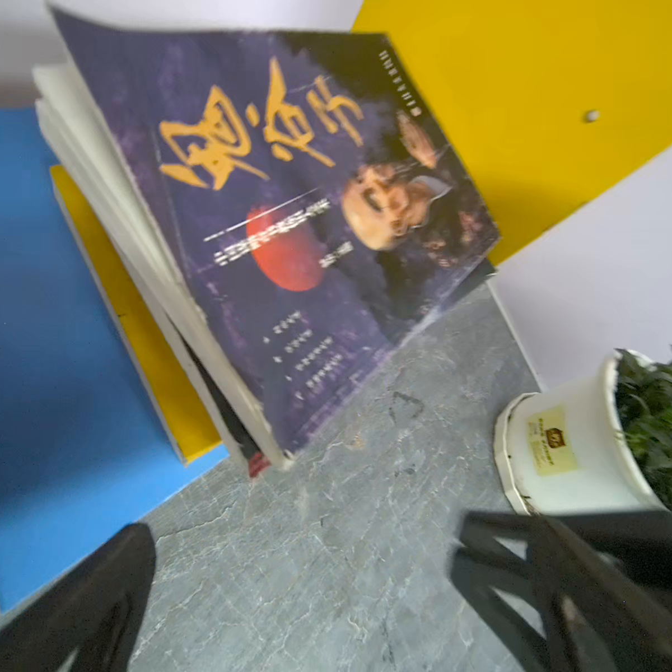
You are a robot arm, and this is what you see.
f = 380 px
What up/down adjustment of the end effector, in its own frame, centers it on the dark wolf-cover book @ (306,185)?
up 6.6 centimetres
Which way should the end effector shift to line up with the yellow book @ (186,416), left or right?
left
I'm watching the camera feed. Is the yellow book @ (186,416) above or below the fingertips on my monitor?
above
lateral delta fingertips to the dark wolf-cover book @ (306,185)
left 1.0 centimetres
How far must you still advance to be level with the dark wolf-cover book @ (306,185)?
11.8 centimetres
